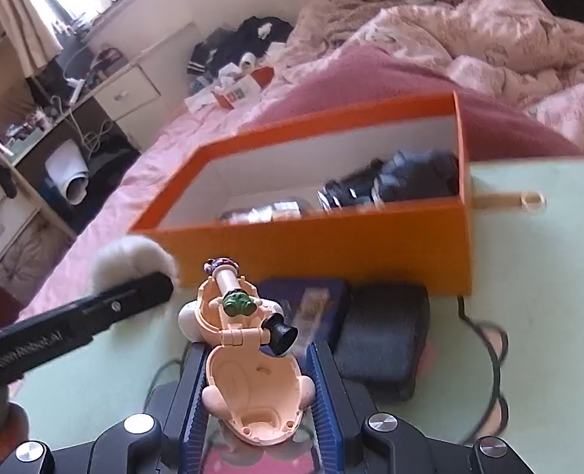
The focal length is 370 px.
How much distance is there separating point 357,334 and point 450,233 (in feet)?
0.21

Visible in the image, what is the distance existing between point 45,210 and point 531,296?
2.08 metres

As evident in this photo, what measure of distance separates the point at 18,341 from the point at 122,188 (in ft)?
3.66

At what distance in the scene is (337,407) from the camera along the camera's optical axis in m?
0.09

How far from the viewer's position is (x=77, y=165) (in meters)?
1.63

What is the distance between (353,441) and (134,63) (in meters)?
1.52

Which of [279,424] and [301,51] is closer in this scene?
[279,424]

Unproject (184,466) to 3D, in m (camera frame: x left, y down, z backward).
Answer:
(0.023, 0.050, -0.067)

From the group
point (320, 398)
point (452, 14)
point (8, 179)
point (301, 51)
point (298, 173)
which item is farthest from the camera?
point (8, 179)

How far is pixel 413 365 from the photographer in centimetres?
14.9

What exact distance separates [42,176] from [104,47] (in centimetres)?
81.1

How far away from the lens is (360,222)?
17.8 centimetres

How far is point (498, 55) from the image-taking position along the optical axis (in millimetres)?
494

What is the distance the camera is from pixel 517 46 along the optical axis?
46.4 cm

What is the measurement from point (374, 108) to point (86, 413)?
32.2 centimetres

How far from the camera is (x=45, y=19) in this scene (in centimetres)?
141.0

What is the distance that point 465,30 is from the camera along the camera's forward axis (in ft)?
1.67

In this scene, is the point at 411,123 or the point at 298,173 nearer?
the point at 411,123

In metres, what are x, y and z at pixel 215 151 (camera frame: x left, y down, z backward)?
(0.072, -0.082, -0.341)

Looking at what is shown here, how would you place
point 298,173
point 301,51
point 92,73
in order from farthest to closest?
point 92,73
point 301,51
point 298,173

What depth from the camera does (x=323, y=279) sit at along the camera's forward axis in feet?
0.71

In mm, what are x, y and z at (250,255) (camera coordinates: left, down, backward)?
(25, 11, -227)
